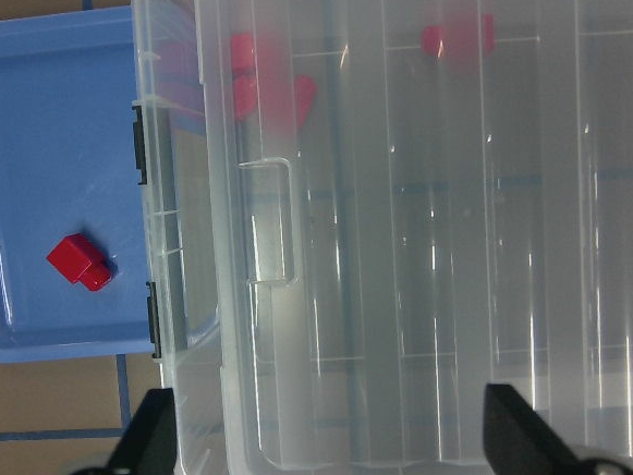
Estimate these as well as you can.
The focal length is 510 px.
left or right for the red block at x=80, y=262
My answer: left.

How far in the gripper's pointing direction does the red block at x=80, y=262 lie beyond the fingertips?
I'd say 32.3 centimetres.

